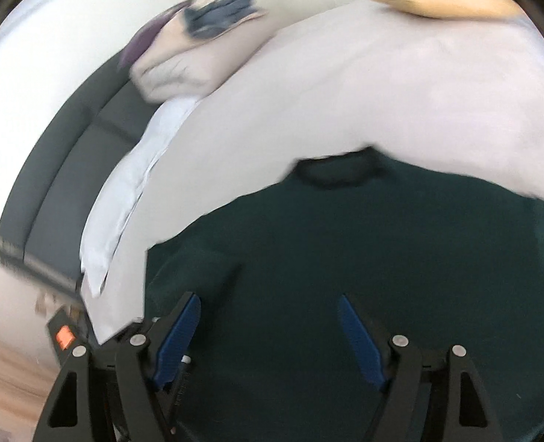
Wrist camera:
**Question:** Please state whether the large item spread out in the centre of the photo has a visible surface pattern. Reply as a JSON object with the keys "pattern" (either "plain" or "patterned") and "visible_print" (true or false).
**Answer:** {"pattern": "plain", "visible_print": false}

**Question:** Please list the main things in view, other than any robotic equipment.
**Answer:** Dark long-sleeved top, bed, grey headboard, soft bedding

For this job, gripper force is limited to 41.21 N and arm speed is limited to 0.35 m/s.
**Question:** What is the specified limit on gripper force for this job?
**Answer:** 41.21 N

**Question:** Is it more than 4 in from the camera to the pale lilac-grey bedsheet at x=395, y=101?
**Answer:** Yes.

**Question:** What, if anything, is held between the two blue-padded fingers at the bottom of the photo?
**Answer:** Nothing; the fingers are apart.

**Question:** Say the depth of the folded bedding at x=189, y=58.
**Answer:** Approximately 30.4 in.

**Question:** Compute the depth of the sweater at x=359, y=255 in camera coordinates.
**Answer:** About 6.6 in.

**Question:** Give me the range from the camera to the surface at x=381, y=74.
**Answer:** Somewhere near 11.0 in.

